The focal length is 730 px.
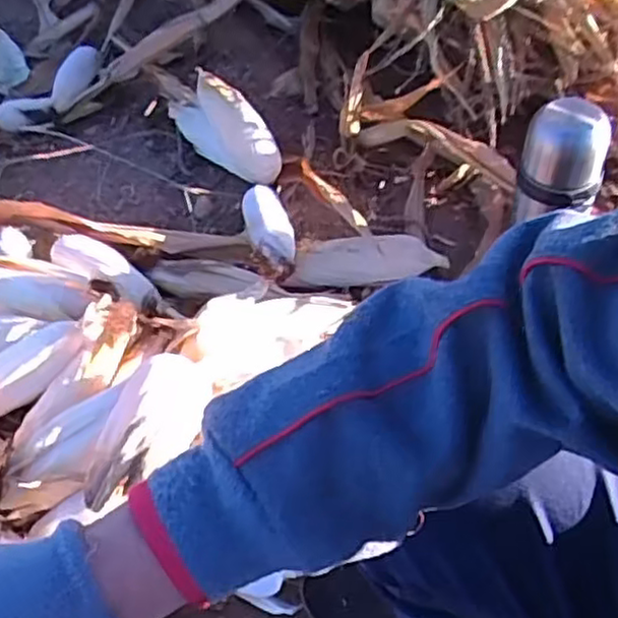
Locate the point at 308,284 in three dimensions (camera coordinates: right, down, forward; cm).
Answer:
(0.0, -3.2, 95.6)

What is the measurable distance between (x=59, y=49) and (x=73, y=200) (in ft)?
1.356

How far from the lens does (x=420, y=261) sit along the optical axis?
971mm

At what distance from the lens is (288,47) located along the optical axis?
1.383 metres

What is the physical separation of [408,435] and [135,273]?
71.6 cm

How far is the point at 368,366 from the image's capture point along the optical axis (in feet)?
1.021

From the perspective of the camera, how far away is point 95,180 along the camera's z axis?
3.719 feet

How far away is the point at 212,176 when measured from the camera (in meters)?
1.110

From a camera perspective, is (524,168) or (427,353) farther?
(524,168)

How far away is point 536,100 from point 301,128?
370 millimetres

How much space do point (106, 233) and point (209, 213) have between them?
148 millimetres

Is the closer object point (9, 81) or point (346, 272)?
point (346, 272)

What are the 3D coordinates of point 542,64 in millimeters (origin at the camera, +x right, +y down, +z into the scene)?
(351, -367, 1107)

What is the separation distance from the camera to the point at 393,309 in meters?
0.335

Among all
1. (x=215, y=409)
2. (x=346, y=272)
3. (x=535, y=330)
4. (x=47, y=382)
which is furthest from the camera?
(x=346, y=272)

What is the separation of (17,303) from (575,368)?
758 mm

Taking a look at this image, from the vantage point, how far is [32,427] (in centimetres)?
77.9

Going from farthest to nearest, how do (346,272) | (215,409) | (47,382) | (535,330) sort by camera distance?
(346,272), (47,382), (215,409), (535,330)

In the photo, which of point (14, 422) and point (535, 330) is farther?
point (14, 422)

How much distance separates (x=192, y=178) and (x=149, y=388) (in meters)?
0.468

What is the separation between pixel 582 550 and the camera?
377 mm

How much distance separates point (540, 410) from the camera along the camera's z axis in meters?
0.279

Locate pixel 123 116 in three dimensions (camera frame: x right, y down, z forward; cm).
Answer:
(-32.2, -33.4, 129.2)
